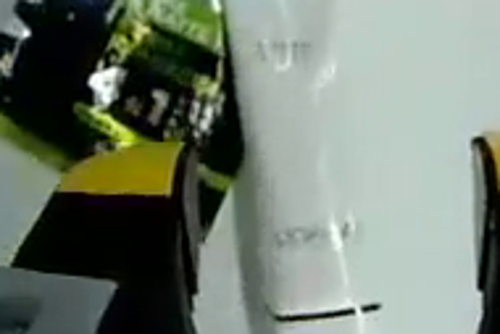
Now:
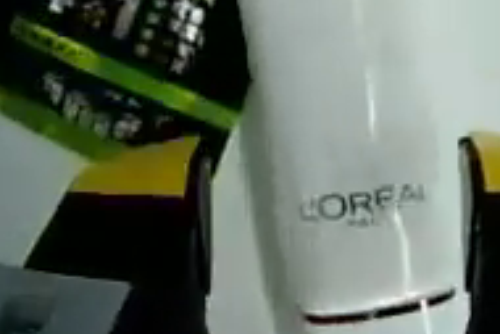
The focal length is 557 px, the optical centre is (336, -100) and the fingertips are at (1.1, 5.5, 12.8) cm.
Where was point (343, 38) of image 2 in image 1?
[309, 135]
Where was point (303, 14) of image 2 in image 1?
[282, 117]
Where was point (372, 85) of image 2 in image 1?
[325, 160]
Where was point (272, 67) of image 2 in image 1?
[260, 149]
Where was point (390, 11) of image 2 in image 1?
[342, 126]
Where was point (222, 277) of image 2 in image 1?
[207, 289]
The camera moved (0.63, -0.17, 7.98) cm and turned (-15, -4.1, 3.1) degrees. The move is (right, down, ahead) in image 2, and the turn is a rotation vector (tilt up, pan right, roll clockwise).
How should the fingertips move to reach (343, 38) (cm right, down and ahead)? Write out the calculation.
Match in image 1: (309, 135)
Lens distortion: too large to triangulate
Depth by eye ≈ 15.1 cm
Right of the camera = (x − centre x) × depth / focal length = (343 − 336) × 15.1 / 557 = 0.2 cm
Down from the camera = (y − centre y) × depth / focal length = (38 − (-100)) × 15.1 / 557 = 3.7 cm
Offset = (right, down, depth) − fingertips = (0.2, 3.7, 15.1) − (1.1, 5.5, 12.8) = (-0.9, -1.8, 2.3) cm
Would closing now pinch that exact spot? no
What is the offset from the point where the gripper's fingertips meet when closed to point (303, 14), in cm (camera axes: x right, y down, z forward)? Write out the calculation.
Match in image 1: (282, 117)
Lens distortion: too large to triangulate
Depth by eye ≈ 15.1 cm
Right of the camera = (x − centre x) × depth / focal length = (303 − 336) × 15.1 / 557 = -0.9 cm
Down from the camera = (y − centre y) × depth / focal length = (14 − (-100)) × 15.1 / 557 = 3.1 cm
Offset = (right, down, depth) − fingertips = (-0.9, 3.1, 15.1) − (1.1, 5.5, 12.8) = (-2.0, -2.4, 2.3) cm
Would closing now pinch that exact spot? no
